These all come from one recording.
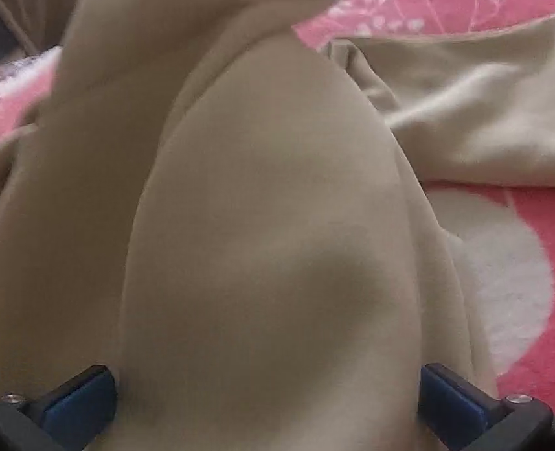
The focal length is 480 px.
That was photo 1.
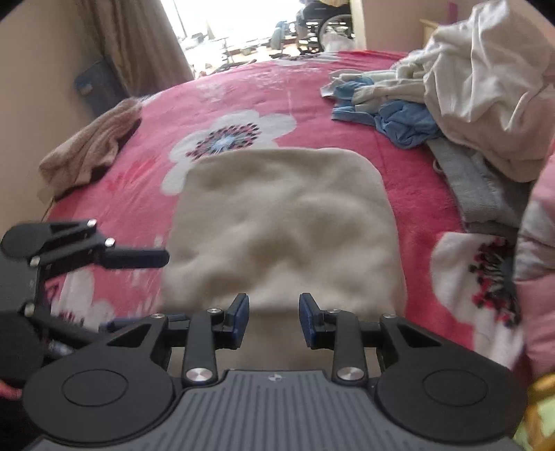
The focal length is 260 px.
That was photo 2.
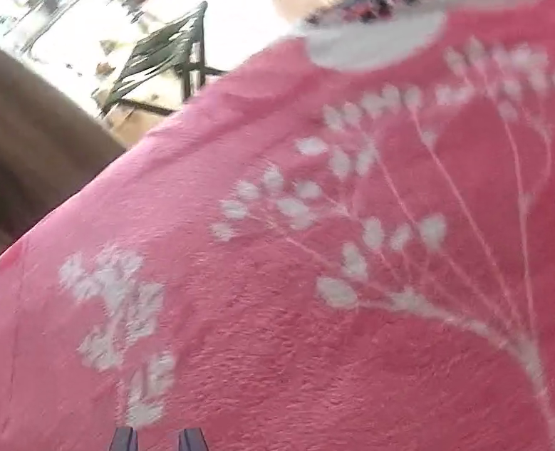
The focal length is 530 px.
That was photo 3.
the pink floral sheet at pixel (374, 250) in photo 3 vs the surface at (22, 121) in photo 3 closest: the pink floral sheet at pixel (374, 250) in photo 3
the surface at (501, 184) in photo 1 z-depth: 20.6 cm
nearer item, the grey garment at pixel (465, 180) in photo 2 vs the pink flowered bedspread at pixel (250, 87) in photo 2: the grey garment
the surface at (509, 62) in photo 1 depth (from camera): 24.7 cm
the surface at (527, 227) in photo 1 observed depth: 18.8 cm
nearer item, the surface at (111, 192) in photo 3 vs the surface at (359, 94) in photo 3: the surface at (359, 94) in photo 3
